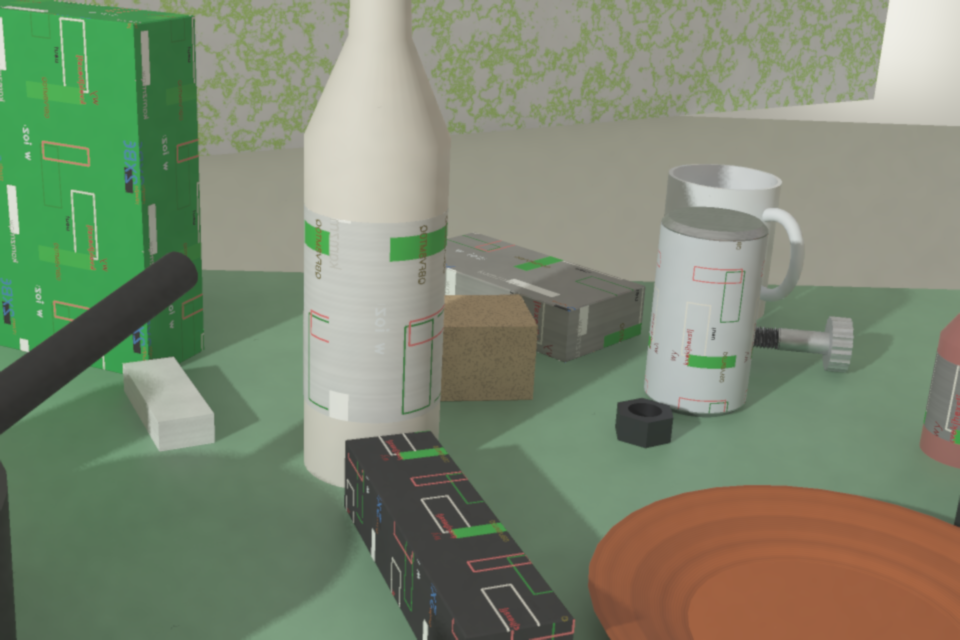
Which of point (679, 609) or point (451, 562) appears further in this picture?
point (679, 609)

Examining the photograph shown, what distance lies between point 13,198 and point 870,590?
564 millimetres

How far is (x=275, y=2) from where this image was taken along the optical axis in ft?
13.119

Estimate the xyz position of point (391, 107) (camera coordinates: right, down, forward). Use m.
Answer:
(-0.044, -0.104, 0.608)

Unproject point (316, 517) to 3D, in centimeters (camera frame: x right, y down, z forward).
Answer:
(-8.4, 10.2, 63.9)

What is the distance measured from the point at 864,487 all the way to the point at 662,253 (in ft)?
0.604

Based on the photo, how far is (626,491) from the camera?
2.241 ft

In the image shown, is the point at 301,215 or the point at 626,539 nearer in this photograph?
the point at 626,539

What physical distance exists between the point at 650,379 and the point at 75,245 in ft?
1.233

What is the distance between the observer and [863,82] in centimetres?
570.9

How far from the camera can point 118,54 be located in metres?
0.726

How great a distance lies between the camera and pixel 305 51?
4.111 metres

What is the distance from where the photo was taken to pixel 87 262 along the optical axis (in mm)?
783

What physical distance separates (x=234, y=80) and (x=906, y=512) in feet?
11.905

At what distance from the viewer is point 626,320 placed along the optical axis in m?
0.898

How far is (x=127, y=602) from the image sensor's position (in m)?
0.558

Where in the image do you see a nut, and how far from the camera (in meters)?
(643, 422), 0.731 meters

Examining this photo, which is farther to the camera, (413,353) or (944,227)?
(944,227)
